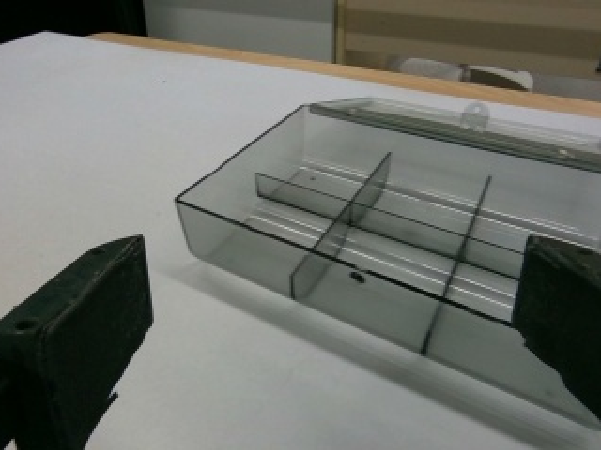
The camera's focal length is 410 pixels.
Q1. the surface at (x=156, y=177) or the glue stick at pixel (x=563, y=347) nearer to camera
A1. Not found.

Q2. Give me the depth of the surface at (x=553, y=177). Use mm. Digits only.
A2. 216

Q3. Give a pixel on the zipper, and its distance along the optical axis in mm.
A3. Not in this picture.

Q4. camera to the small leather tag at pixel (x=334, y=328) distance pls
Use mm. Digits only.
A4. No small leather tag in view.

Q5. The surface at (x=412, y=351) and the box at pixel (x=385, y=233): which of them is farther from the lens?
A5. box at pixel (x=385, y=233)

